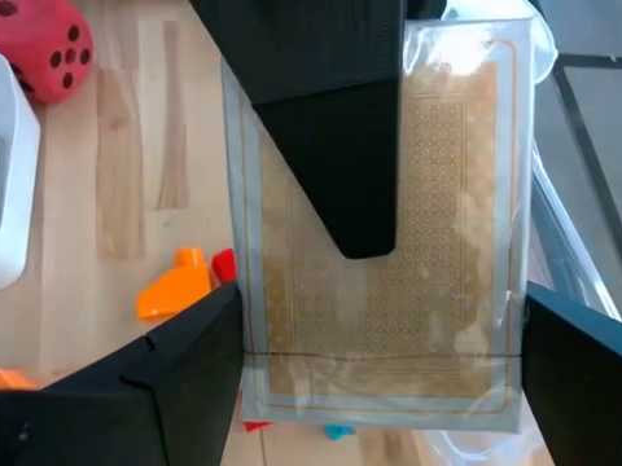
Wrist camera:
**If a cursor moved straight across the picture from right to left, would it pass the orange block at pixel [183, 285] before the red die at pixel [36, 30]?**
yes

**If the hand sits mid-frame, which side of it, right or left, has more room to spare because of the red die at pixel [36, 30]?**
right

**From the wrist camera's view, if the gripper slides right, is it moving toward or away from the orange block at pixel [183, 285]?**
away from

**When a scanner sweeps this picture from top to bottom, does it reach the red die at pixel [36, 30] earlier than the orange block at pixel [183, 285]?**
yes

